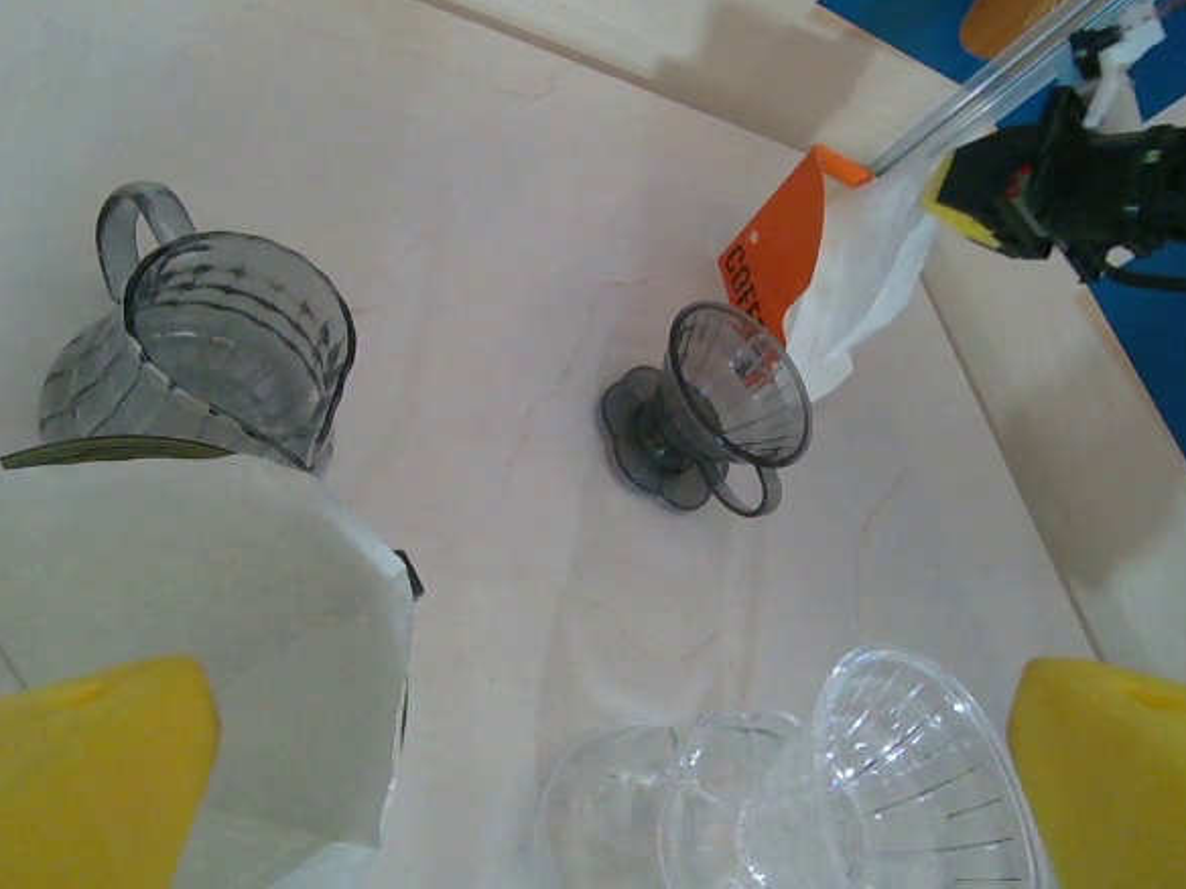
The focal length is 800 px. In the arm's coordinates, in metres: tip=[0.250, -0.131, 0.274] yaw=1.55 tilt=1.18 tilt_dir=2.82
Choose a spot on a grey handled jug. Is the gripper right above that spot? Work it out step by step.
Grey handled jug: at (232, 337)
Where the gripper would land: (349, 809)
Error right in the image ≈ -0.041 m
Error up in the image ≈ 0.190 m
Image right, in the arm's axes = (cos(yaw), sin(yaw)) = (cos(1.55), sin(1.55)) = (0.021, 1.000)
Image up, in the arm's axes = (-sin(yaw), cos(yaw)) = (-1.000, 0.021)
Move = error right · image right + error up · image up = -0.041 · (0.021, 1.000) + 0.190 · (-1.000, 0.021) = (-0.191, -0.037) m
Goal = tip + move = (0.250, -0.131) + (-0.191, -0.037) = (0.059, -0.168) m
Length of the move = √((-0.191)² + (-0.037)²) = 0.195 m
Lined up (within 0.02 m)? 0.195 ≥ 0.02, so no
